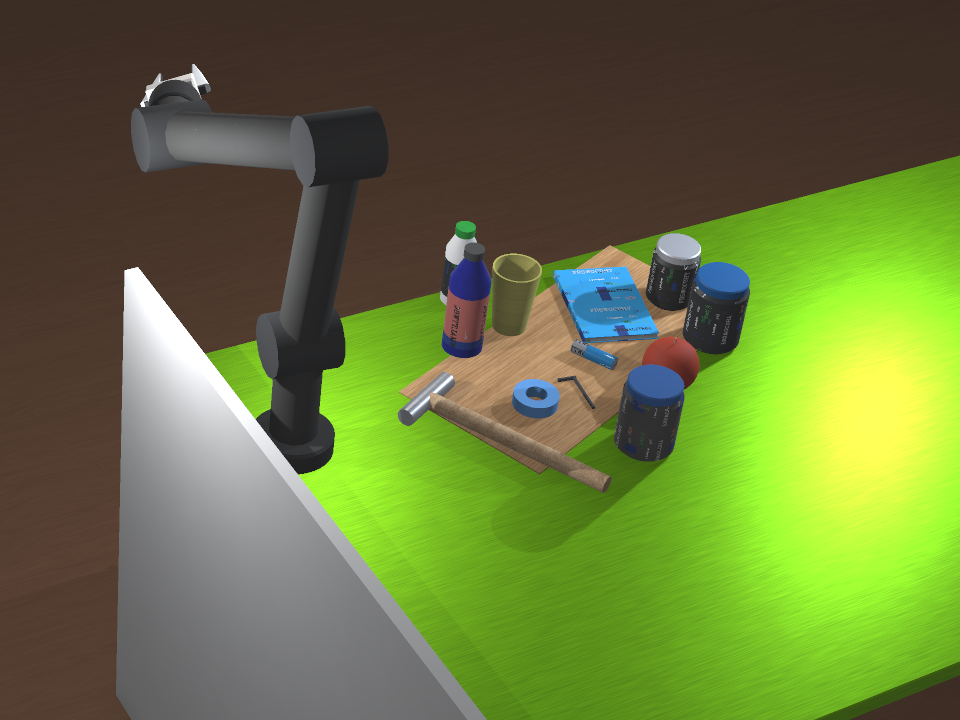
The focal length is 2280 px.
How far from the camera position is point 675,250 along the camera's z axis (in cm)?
345.4

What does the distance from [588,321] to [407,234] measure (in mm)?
1371

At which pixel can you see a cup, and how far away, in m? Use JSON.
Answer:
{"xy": [513, 292], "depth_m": 3.346}

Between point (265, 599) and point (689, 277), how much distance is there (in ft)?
2.902

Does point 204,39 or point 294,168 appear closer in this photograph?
point 294,168

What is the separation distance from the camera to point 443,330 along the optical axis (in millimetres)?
3353

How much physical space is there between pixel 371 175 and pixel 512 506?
56.4cm

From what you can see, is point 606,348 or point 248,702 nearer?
point 248,702

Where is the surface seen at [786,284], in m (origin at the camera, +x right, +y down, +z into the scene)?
(0.483, -0.119, 3.598)

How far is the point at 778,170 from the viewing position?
512.1cm

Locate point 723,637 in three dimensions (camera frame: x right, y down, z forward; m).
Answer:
(0.314, 0.358, 2.946)

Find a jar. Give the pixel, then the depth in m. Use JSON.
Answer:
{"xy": [673, 271], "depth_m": 3.452}

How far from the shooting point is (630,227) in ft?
15.985

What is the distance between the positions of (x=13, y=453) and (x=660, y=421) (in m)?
1.420

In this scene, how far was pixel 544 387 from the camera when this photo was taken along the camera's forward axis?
10.780 feet

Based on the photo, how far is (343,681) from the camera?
2.823m

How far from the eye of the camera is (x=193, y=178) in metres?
4.835

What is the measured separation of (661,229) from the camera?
16.009ft

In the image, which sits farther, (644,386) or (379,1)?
(379,1)
